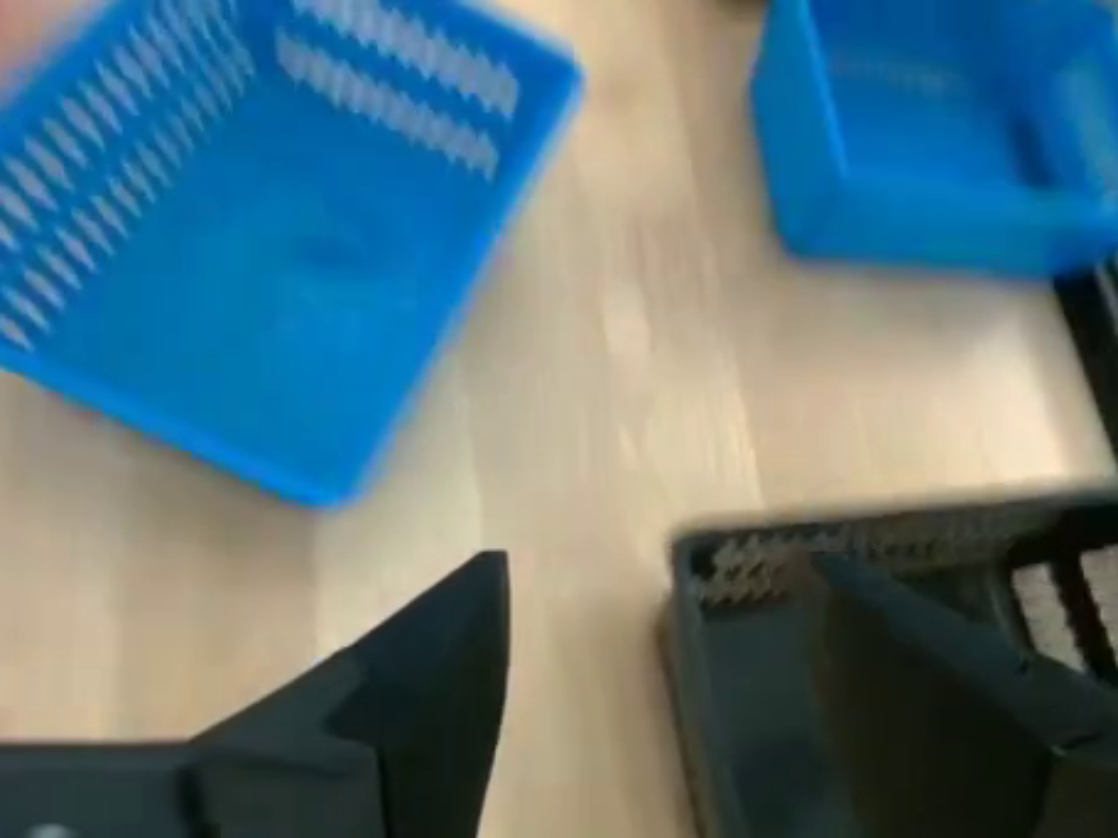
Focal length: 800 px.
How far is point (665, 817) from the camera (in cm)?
21.4
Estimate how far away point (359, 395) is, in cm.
23.2
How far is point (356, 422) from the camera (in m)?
0.23
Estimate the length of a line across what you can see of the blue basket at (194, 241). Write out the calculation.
Actual size ≈ 11.0 cm
Opposite edges: (28, 85), (463, 302)
Apparent size = √((463 − 28)² + (302 − 85)²) = 486 px
